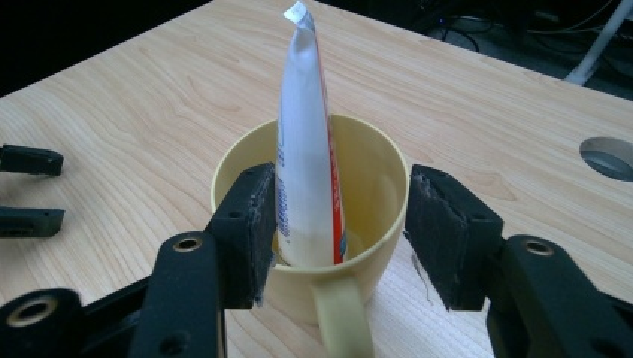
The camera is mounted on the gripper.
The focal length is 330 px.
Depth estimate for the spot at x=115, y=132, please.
Approx. 32.7 centimeters
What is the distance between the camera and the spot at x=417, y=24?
Approx. 154.3 centimeters
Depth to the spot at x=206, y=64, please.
Approx. 39.5 centimeters
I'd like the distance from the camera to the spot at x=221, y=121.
Approx. 32.5 centimeters
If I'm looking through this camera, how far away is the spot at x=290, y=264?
Approx. 14.7 centimeters
